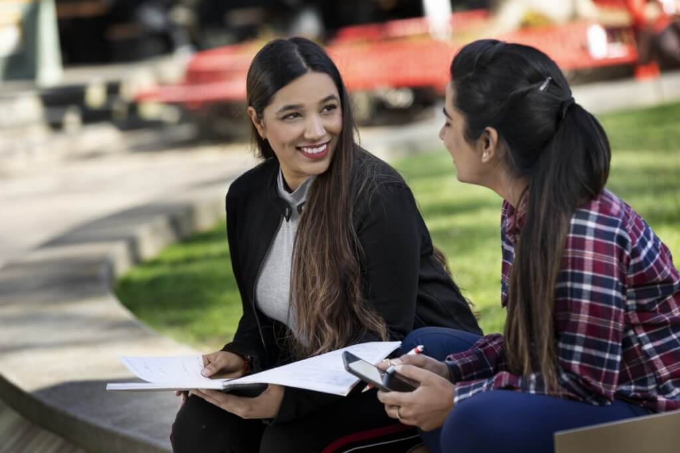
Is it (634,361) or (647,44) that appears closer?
(634,361)

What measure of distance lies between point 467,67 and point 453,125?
154mm

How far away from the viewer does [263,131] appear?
4.88 metres

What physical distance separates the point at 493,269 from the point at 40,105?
56.7ft

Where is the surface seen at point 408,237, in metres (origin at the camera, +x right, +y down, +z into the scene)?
(0.18, 0.03, 4.47)

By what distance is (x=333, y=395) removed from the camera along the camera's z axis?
4.13m

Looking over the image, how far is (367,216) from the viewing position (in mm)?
4517

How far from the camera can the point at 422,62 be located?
21.1 m

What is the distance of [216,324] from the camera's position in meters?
8.47

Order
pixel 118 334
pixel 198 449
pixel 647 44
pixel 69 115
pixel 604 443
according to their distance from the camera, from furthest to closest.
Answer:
pixel 69 115 → pixel 647 44 → pixel 118 334 → pixel 198 449 → pixel 604 443

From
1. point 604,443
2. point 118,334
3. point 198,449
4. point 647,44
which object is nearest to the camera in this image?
point 604,443

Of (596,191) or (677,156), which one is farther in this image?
(677,156)

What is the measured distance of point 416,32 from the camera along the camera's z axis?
23.2 metres

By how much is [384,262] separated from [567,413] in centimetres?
104

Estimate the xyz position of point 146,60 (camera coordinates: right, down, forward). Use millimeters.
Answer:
(-3946, -3398, 35340)

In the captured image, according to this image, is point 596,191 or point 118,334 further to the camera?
point 118,334

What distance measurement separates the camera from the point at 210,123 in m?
22.5

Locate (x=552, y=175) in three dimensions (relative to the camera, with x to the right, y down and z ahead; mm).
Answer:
(430, -103, 3500)

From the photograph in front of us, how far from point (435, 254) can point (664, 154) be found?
8136 millimetres

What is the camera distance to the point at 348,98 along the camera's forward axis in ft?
15.5

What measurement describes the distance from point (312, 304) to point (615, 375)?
50.2 inches

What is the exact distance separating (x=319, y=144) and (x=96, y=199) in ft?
39.3

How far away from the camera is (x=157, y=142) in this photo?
76.5 feet
